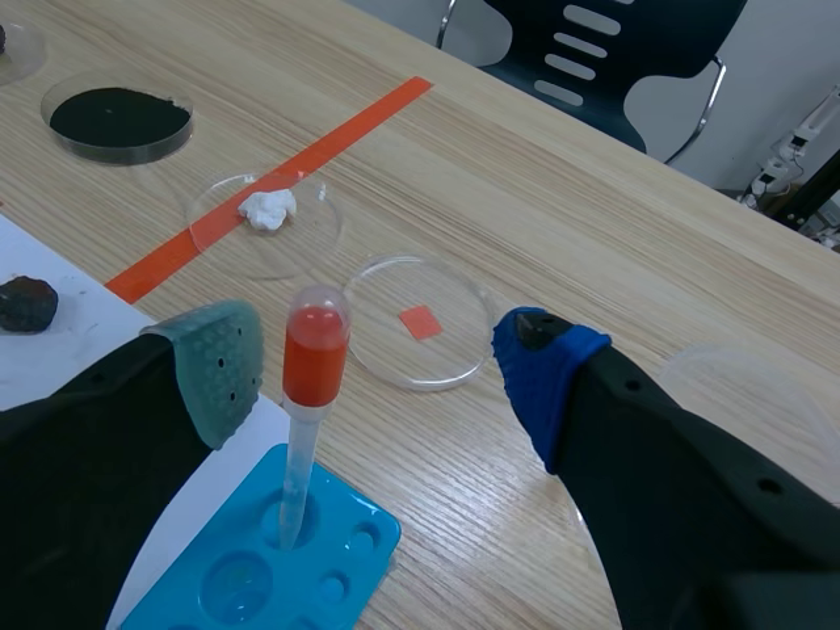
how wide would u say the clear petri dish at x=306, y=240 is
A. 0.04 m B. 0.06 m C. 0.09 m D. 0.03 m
C. 0.09 m

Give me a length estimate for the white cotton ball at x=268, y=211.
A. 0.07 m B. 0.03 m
B. 0.03 m

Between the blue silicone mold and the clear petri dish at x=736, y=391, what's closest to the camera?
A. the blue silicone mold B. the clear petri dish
A. the blue silicone mold

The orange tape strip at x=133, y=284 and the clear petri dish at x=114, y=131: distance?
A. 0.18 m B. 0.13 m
B. 0.13 m

